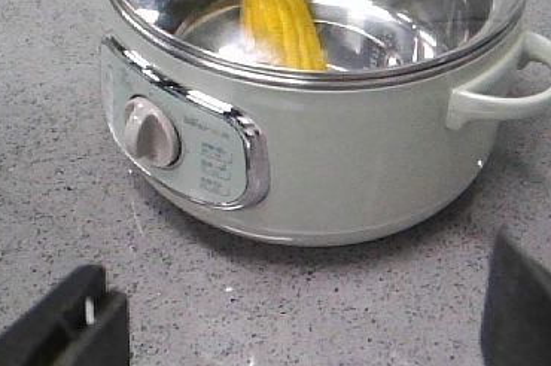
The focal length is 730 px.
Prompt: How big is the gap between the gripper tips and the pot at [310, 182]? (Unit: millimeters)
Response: 252 mm

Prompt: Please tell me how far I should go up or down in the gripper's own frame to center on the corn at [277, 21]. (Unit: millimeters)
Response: down by 33 mm

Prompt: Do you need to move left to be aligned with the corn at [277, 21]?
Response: yes

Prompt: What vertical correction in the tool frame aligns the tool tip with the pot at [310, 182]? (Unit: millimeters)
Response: down by 91 mm

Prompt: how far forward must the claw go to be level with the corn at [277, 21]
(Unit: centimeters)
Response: 33.7 cm

